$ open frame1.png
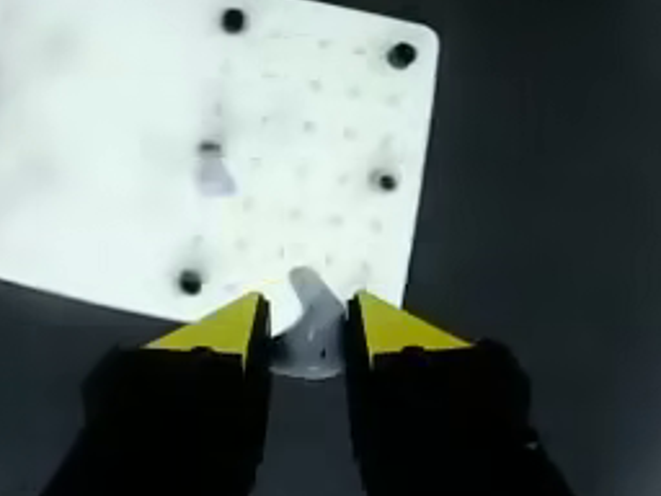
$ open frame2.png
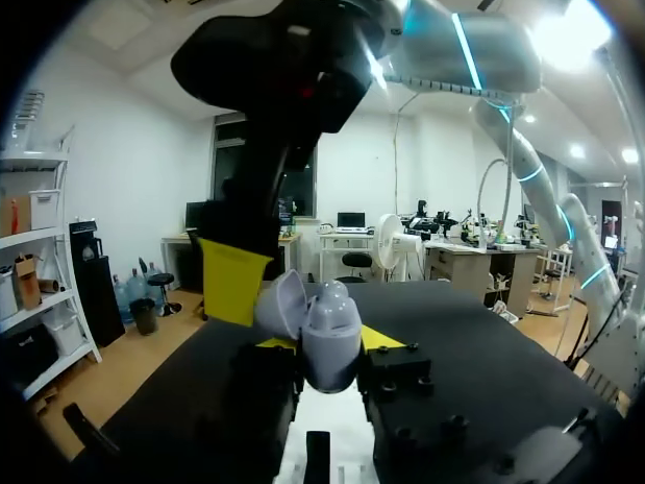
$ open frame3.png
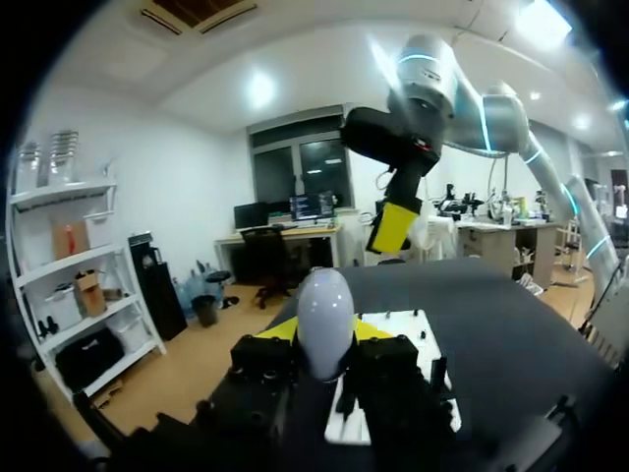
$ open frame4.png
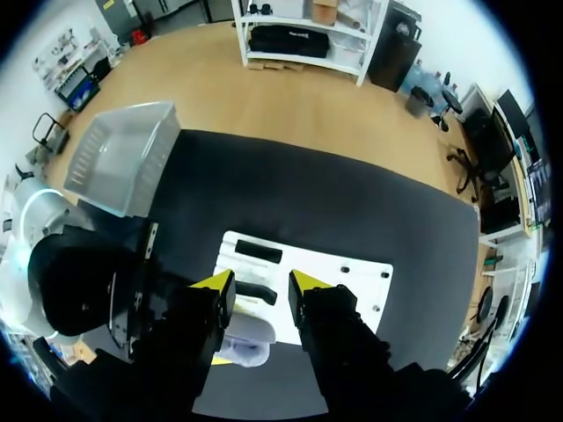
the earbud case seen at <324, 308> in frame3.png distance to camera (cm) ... 8.3
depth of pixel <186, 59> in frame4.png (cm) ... 162.8
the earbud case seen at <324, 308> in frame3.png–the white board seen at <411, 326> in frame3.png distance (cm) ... 34.1
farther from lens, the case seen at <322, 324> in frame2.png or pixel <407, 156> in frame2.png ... pixel <407, 156> in frame2.png
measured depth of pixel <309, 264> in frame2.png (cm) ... 272.4
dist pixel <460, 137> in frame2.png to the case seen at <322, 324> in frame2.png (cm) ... 332.1
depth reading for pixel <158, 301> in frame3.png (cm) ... 138.7
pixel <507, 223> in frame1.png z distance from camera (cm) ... 27.6
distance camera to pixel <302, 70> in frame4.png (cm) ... 144.3
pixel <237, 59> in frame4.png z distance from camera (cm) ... 153.8
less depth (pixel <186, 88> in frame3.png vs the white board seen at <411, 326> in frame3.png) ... white board seen at <411, 326> in frame3.png
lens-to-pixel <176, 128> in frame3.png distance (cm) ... 180.1
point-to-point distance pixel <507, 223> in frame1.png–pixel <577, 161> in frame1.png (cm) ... 5.6
